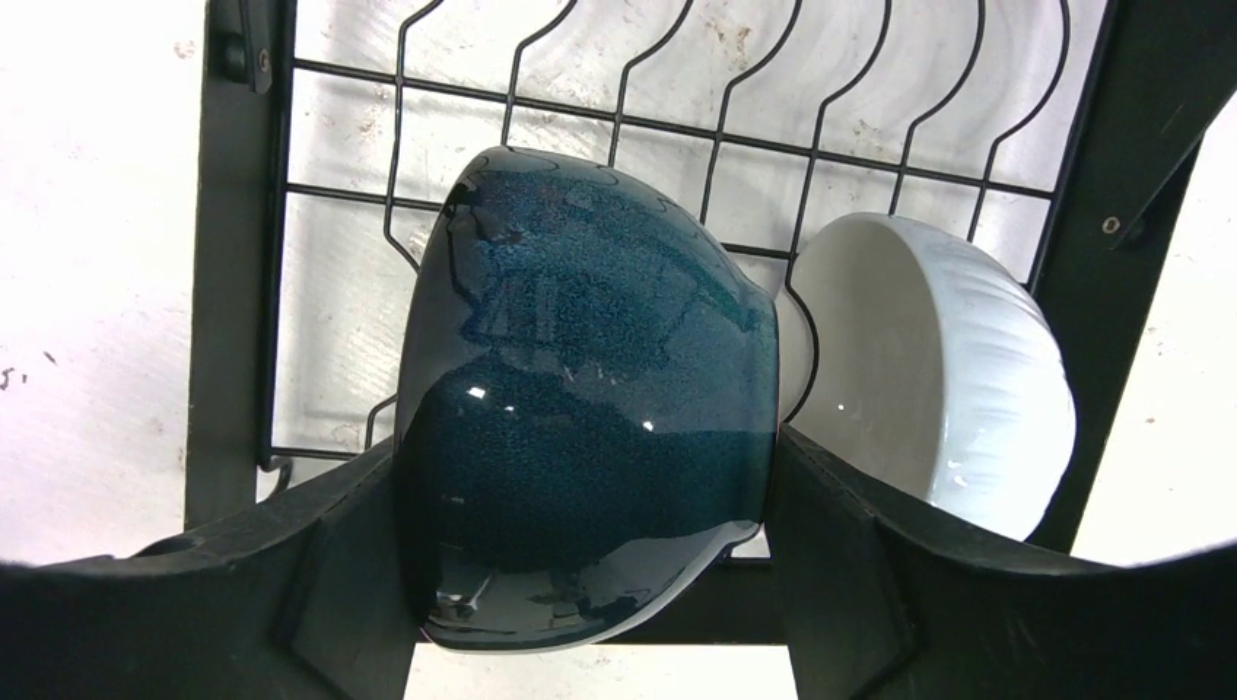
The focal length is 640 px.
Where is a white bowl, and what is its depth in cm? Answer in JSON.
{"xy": [938, 407], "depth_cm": 14.1}
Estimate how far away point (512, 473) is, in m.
0.10
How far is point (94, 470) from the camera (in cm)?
23.1
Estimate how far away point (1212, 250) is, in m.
0.29
